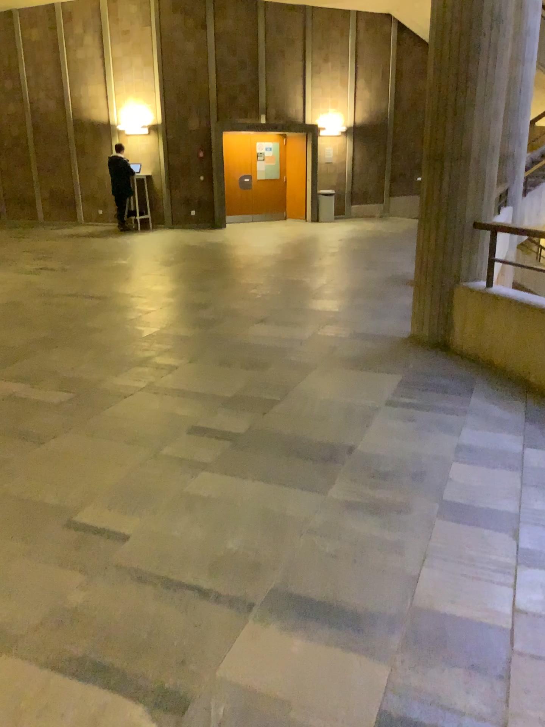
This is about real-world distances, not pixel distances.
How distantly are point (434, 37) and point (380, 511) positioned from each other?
3.44 metres

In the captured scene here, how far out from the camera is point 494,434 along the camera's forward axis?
3135 millimetres

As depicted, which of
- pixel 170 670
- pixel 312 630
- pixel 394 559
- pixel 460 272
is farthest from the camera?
pixel 460 272

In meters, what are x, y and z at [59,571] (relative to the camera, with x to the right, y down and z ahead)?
(-0.74, 0.75, 2.11)

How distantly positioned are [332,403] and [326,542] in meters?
1.37

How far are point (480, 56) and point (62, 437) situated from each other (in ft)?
11.6

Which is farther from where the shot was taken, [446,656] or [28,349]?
[28,349]

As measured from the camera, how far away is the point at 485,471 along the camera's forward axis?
275cm

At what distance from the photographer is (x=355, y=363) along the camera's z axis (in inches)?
167

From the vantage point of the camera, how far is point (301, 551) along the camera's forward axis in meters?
2.20

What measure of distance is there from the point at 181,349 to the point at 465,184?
2.36 m

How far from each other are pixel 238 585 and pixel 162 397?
1795 millimetres

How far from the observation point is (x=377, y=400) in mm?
3596

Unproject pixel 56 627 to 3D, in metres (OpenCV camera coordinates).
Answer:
(-0.66, 0.83, 1.85)

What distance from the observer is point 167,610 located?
191cm

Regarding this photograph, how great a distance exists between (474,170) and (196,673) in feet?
12.2

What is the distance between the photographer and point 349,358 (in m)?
4.36

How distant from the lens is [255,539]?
7.48 feet

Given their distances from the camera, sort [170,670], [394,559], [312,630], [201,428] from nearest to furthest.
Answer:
1. [170,670]
2. [312,630]
3. [394,559]
4. [201,428]

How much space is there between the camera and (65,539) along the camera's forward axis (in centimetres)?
228

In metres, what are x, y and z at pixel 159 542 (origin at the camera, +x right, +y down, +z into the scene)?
(-0.42, 0.70, 2.27)

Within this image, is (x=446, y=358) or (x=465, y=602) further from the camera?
(x=446, y=358)

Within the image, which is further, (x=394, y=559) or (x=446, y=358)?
(x=446, y=358)
